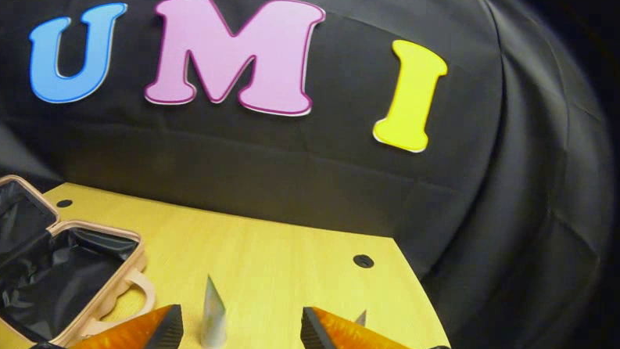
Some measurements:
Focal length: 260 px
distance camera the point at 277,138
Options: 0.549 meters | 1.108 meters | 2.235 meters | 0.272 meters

0.549 meters

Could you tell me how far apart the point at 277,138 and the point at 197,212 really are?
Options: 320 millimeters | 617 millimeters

320 millimeters

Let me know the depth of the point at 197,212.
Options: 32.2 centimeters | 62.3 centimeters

62.3 centimeters

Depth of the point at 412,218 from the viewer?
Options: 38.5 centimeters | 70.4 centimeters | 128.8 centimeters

70.4 centimeters

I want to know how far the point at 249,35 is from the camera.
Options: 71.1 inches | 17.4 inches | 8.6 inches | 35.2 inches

17.4 inches

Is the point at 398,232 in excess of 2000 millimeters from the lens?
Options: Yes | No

No

